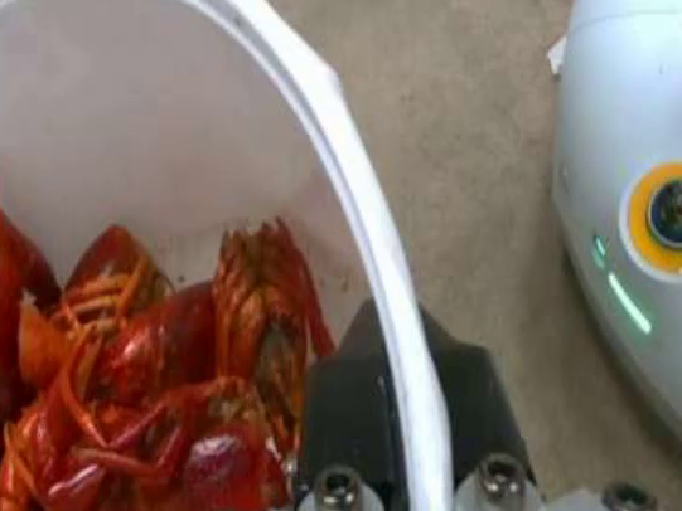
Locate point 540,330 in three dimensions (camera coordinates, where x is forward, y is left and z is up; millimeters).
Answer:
(817, -265, -76)

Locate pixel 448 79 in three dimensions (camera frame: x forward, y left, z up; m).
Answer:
(0.992, -0.171, 0.209)

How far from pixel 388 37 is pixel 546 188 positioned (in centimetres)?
35.2

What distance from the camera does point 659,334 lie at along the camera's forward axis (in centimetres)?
58.2

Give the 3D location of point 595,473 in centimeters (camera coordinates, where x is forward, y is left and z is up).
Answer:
(74.2, -31.1, -20.1)

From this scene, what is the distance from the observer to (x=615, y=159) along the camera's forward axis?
61.1 cm

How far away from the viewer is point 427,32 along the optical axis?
103.9 centimetres

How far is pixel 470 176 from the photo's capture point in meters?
0.92

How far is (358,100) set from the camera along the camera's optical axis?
1.03 m

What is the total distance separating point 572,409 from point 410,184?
349 mm

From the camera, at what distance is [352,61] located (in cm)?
107.6

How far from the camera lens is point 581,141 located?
65.0cm

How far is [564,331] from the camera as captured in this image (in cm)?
80.5

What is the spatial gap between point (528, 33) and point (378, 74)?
0.801ft

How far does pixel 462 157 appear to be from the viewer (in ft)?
3.08
